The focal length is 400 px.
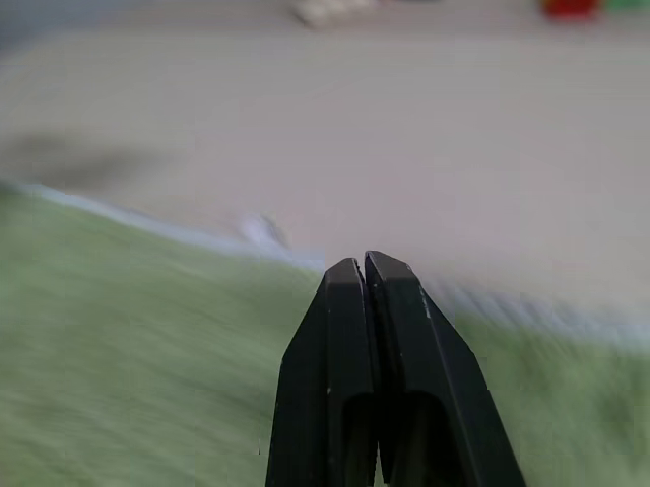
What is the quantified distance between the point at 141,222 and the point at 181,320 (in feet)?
0.243

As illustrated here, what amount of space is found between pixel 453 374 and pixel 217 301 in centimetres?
11.9

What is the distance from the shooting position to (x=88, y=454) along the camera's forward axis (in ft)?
0.431

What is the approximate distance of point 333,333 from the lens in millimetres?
66

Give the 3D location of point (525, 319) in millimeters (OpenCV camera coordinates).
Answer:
(72, 27, 141)

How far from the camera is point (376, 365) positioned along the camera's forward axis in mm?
68

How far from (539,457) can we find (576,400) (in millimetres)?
22

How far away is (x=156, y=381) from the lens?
0.475 ft

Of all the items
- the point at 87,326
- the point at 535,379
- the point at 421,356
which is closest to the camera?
the point at 421,356

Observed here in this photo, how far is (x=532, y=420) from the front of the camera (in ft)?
0.384

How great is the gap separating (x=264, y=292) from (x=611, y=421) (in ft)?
0.395

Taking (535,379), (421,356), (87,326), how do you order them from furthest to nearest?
(87,326) → (535,379) → (421,356)

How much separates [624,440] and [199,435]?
0.412ft

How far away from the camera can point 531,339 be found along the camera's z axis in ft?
0.440

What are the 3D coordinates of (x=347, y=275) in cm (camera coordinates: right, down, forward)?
(0.6, 0.7, 8.3)

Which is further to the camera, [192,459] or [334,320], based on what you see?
[192,459]

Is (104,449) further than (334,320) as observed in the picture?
Yes

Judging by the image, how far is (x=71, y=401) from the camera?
14.5cm

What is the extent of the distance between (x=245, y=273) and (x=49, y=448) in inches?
3.57

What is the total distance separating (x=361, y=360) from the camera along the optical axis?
6.2 centimetres

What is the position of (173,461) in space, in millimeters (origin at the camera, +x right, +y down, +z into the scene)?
(-47, 70, 126)

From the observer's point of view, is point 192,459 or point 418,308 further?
point 192,459

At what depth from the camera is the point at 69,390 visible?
0.148 m
